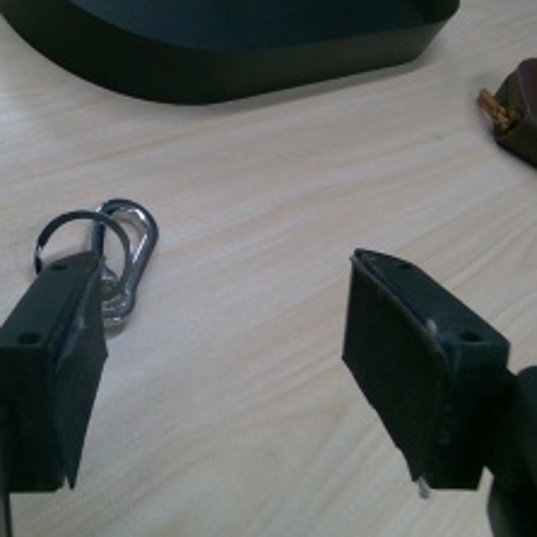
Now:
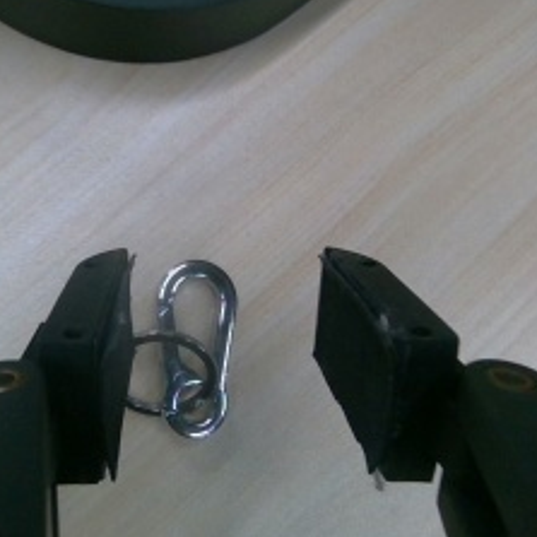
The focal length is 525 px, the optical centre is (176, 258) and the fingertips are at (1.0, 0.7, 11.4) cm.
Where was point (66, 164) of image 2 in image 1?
[44, 128]
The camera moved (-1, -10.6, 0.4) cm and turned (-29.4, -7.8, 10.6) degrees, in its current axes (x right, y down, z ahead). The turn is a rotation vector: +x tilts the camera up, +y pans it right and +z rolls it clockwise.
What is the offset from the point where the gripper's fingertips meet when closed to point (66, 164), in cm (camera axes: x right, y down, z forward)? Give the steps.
Match in image 1: (44, 128)
Lens distortion: small
Without the rotation = (44, 128) rotated by (29.4, 7.8, -10.6) degrees = (34, -191)
Disparity in y = -191 − 164 = -355 px
Pixels from centre = -191 − 258 = -449 px
Depth = (focal length × move down − pixels from centre × move ahead) ÷ disparity = (525 × (-10.6) − (-449) × 0.4) ÷ (-355) = (-5565 − (-179.6)) ÷ (-355) = -5385.4 ÷ (-355) = 15.2 cm
Right of the camera = (x − centre x) × depth ÷ focal length = (66 − 176) × 15.2 ÷ 525 = -3.2 cm
Down from the camera = (y − centre y) × depth ÷ focal length = (164 − 258) × 15.2 ÷ 525 = -2.7 cm
From the fingertips = (right, down, depth) − fingertips = (-3.2, -2.7, 15.2) − (1.0, 0.7, 11.4) = (-4.2, -3.4, 3.8) cm
Between the fingers? no
